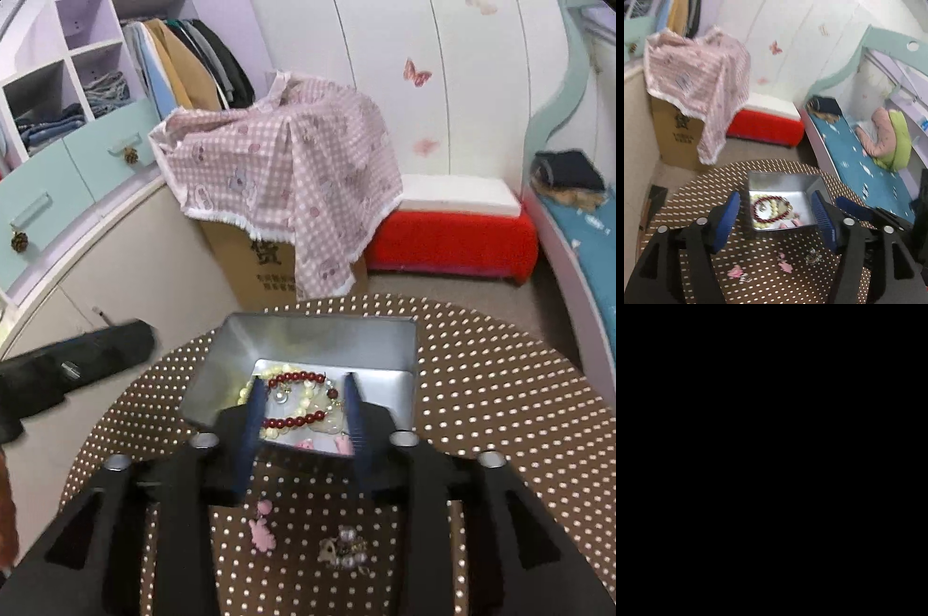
The camera is separated from the metal tin @ (x=306, y=337) by 22.2cm.
The real-world distance between the point at (x=279, y=207) and the dotted table @ (x=519, y=449) is approximately 68.5cm.
The depth gap between the dotted table @ (x=519, y=449) and the farther point at (x=279, y=207) is 54.5cm.
Of the two, the point at (x=257, y=351) and the point at (x=310, y=146), the one nearest the camera is the point at (x=257, y=351).
